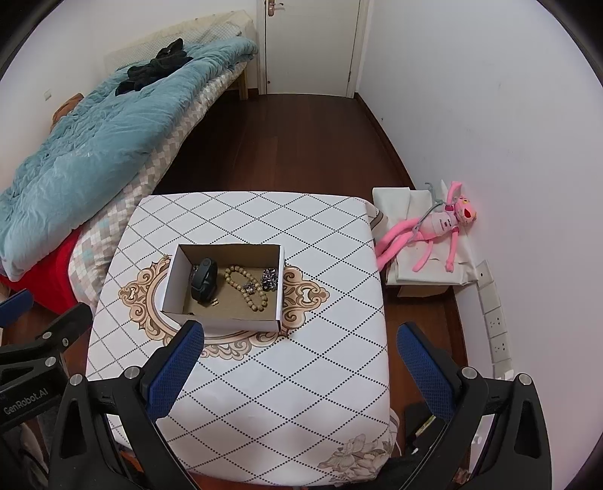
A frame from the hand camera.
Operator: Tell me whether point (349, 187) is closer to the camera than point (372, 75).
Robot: yes
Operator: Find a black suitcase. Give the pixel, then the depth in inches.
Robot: no black suitcase visible
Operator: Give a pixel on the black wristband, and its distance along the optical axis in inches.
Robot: (203, 279), 13 inches
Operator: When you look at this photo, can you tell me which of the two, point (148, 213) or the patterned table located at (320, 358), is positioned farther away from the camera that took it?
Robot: point (148, 213)
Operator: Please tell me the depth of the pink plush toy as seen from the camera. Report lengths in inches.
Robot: 29 inches
